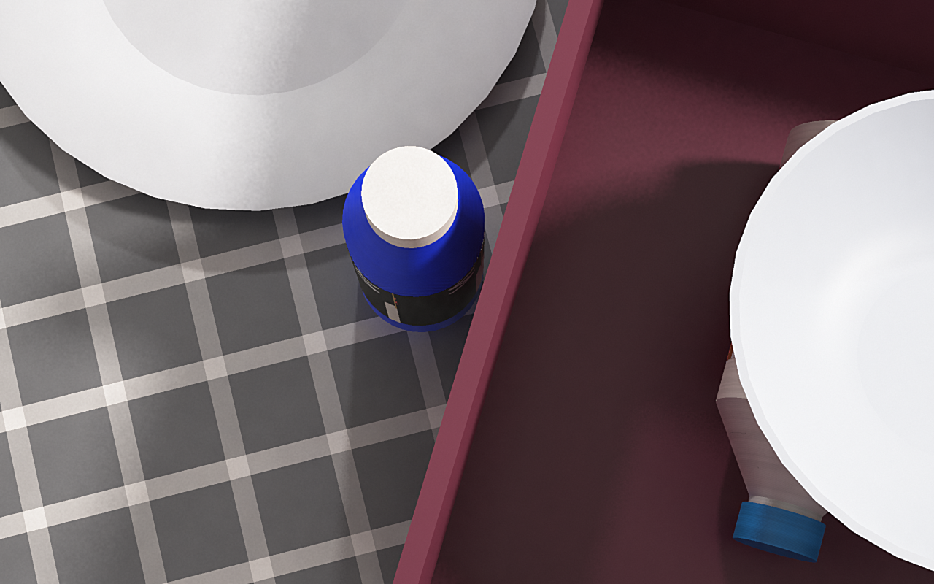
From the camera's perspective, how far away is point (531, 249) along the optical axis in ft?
2.158

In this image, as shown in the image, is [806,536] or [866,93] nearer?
[806,536]

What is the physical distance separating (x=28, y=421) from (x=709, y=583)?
262 millimetres

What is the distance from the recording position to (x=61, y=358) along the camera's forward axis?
0.654 meters

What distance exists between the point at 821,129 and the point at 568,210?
0.341 feet

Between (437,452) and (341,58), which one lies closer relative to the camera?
(437,452)

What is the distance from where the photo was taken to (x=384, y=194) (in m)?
0.538

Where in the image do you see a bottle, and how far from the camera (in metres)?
(416, 239), 0.536 metres

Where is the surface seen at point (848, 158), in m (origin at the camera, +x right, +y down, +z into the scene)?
(0.126, -0.044, 0.571)

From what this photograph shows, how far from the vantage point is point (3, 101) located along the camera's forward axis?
0.673 metres

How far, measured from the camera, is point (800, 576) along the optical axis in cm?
63.4

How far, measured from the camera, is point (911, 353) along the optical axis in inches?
22.63

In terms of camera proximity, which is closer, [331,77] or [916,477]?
[916,477]

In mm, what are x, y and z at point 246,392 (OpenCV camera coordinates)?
(-83, 38, 651)

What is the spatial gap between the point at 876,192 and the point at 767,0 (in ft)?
0.334

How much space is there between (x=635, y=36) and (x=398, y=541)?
0.707 feet

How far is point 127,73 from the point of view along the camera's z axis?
66.7 centimetres

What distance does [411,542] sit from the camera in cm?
52.1
